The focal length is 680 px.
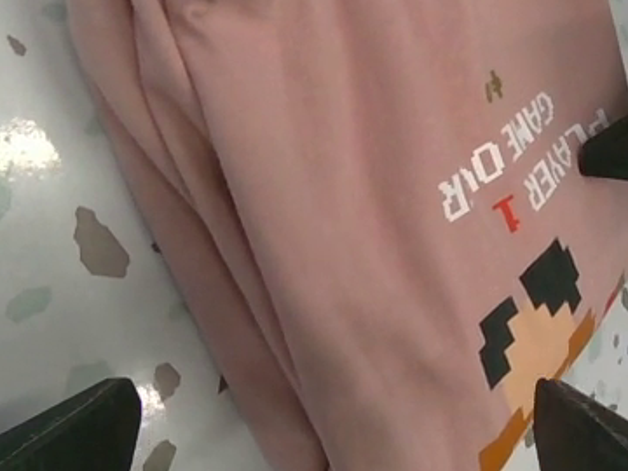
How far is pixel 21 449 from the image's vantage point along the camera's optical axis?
10.2 cm

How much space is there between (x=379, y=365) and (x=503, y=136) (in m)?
0.11

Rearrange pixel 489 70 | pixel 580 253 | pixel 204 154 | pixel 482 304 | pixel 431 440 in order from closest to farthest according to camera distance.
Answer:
pixel 204 154 → pixel 431 440 → pixel 482 304 → pixel 489 70 → pixel 580 253

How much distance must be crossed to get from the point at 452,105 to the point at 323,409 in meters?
0.11

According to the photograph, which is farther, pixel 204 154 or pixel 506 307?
pixel 506 307

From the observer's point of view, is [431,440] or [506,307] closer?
[431,440]

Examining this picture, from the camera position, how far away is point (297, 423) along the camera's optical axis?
0.20 metres

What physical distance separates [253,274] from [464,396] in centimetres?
7.7

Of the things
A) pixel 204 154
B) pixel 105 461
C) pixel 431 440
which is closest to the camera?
pixel 105 461

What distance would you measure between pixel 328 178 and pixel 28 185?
7.5 centimetres

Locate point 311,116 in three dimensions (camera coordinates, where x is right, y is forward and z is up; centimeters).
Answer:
(0.0, 18.2, 3.1)

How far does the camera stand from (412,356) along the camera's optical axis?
7.49 inches

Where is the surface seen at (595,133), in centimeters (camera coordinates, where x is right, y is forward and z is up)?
(12.6, 29.9, 4.6)

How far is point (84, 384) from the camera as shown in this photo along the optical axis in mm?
179

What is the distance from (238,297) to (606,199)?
7.62 inches

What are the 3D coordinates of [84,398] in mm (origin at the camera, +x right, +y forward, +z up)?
(-43, 129, -31)

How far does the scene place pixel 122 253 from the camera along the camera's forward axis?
0.19m

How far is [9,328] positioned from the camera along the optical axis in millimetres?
168

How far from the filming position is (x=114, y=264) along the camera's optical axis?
187 millimetres

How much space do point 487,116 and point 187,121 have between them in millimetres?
118

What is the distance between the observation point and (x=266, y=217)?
0.17 meters

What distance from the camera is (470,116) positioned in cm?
23.3

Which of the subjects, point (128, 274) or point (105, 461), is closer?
point (105, 461)
